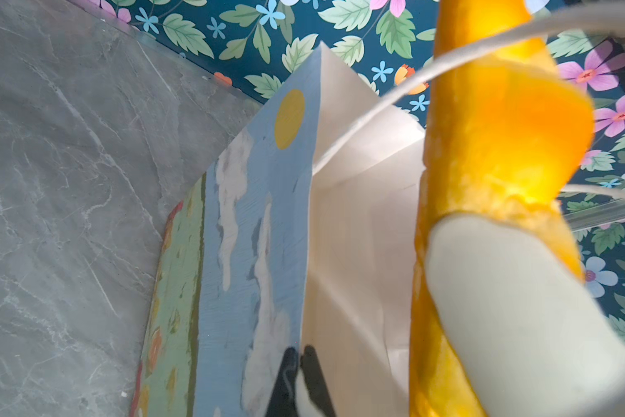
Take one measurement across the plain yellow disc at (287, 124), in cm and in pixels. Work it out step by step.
Physical size ≈ 3.1 cm
Opposite edges: (282, 149), (296, 89)
Apparent size = √((296 - 282)² + (149 - 89)²) = 62 px
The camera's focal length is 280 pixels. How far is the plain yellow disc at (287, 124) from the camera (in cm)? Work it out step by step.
Distance from the camera = focal length · physical size / apparent size = 280 · 3.1 / 62 = 14.0 cm
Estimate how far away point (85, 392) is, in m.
0.250
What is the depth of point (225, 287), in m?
0.141
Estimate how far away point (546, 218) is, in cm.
6.7
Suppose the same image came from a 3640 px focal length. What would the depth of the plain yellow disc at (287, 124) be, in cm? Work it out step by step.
Distance from the camera = focal length · physical size / apparent size = 3640 · 3.1 / 62 = 182.0 cm
